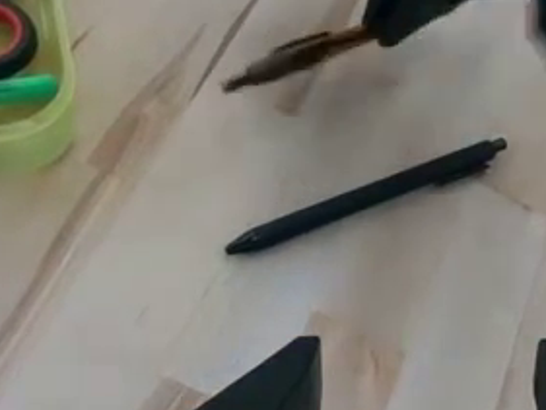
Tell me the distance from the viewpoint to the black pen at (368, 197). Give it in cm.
28.1cm

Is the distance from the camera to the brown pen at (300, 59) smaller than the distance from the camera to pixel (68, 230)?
no

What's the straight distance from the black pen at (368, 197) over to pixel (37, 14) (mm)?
167mm

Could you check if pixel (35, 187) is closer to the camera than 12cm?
no

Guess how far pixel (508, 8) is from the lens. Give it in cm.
34.7cm

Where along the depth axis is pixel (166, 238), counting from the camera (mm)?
267mm

